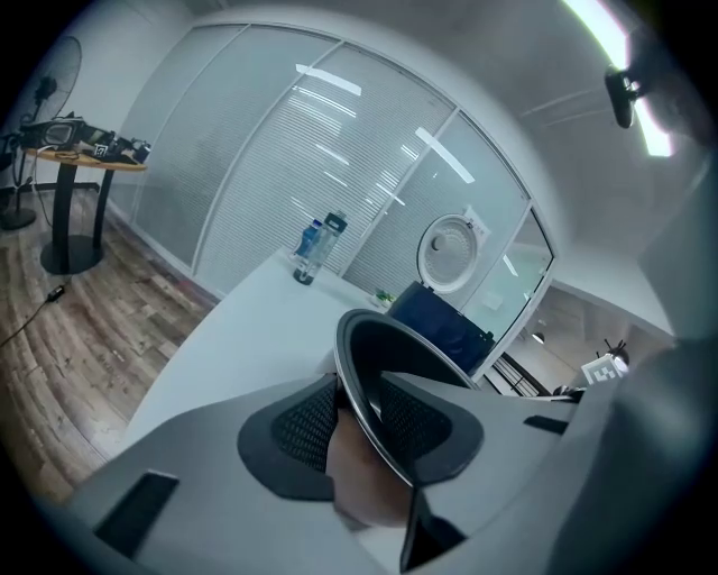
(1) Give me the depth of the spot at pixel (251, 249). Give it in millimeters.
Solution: 1099
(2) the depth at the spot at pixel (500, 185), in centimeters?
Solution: 107.1
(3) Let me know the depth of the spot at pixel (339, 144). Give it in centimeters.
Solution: 92.0
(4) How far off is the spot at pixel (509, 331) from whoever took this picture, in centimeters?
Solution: 159.7
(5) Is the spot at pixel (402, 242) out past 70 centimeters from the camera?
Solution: yep
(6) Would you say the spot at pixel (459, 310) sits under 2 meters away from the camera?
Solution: yep
